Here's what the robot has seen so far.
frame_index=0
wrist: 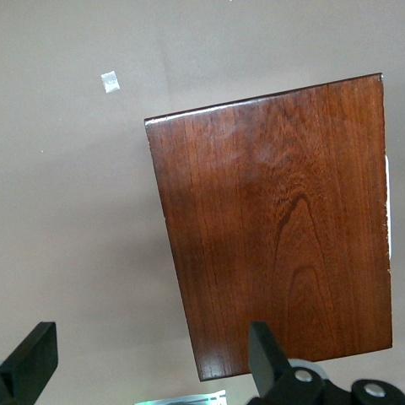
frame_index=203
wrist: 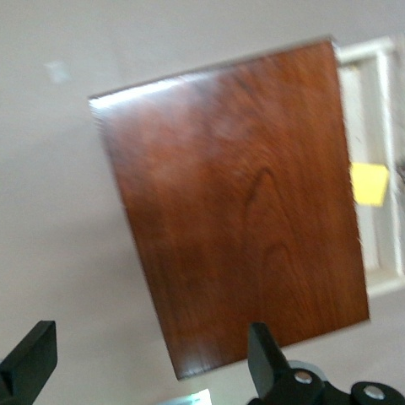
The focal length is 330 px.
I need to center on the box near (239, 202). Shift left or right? Right
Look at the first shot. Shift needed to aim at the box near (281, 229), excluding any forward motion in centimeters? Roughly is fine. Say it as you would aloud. Right: thirteen centimetres, up: two centimetres
